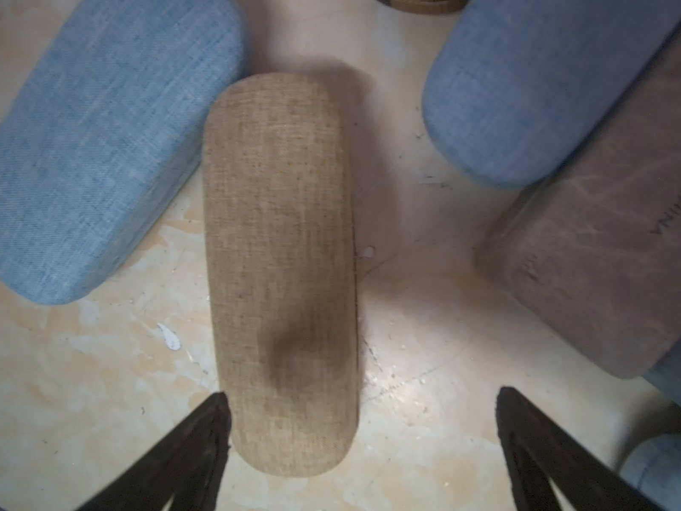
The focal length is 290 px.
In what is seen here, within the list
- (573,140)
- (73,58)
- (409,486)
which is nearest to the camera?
(573,140)

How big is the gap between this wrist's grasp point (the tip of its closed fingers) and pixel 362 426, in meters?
0.071

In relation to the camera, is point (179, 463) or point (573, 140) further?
point (573, 140)

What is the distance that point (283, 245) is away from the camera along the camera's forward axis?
0.111 m

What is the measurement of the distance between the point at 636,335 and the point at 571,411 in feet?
0.192

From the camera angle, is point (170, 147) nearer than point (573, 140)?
No

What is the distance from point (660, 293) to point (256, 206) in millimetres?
154

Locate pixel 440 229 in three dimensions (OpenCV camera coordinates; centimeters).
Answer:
(5.0, -1.2, 13.9)

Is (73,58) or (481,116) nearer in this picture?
(481,116)

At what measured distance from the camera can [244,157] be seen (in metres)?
0.113

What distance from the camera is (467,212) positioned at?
136mm

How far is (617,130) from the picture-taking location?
9.5 centimetres

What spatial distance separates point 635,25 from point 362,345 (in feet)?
0.521

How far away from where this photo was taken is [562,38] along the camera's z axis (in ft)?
0.301

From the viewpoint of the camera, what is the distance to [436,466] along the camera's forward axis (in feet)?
0.497

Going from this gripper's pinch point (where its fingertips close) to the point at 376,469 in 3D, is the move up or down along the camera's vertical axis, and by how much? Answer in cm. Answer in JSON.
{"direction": "down", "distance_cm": 6.0}

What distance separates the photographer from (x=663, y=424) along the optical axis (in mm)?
132

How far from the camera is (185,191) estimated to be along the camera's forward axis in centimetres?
15.7

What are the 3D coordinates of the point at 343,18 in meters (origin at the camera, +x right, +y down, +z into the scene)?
(0.002, -0.106, 0.136)

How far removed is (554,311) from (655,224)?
45 mm

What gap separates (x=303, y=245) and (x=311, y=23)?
0.105 metres

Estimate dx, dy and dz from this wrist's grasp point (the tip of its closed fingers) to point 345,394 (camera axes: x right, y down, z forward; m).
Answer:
(-0.004, 0.005, 0.026)

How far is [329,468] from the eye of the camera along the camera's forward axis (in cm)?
12.4

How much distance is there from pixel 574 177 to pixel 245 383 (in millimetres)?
146

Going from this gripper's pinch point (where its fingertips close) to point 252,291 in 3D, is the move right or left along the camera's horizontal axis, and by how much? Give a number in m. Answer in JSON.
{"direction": "left", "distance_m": 0.041}

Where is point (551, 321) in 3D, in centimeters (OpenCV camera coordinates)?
(8.1, 2.4, 10.5)

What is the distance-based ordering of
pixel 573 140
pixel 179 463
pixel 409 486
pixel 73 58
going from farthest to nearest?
1. pixel 409 486
2. pixel 73 58
3. pixel 573 140
4. pixel 179 463
